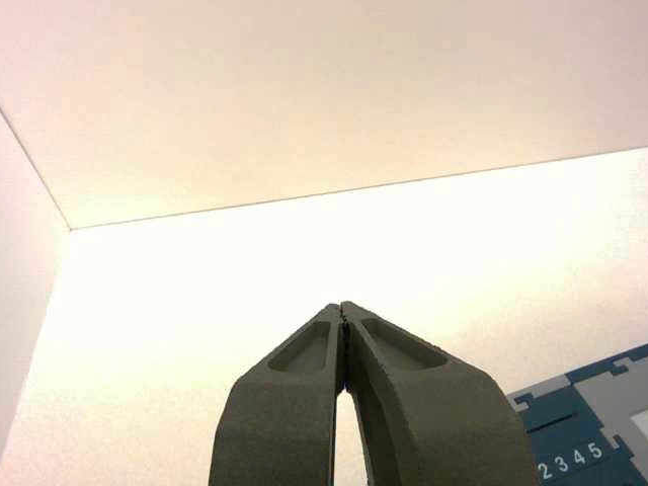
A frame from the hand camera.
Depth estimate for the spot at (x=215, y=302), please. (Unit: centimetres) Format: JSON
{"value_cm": 55}

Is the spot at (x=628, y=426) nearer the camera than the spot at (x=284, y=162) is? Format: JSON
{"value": true}

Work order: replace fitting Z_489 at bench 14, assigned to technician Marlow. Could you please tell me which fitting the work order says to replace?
The work order says to replace fitting Z_489.

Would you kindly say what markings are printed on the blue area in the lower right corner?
The numbers 2, 3, 4 and 5 are printed there in white.

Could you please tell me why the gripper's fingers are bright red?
The gripper's fingers aren't bright red; they are dark grey.

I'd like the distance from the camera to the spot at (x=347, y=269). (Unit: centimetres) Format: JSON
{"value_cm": 58}

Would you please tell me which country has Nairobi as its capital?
Nairobi is the capital of Kenya.

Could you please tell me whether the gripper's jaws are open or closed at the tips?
The gripper's jaws are closed, with their tips touching.

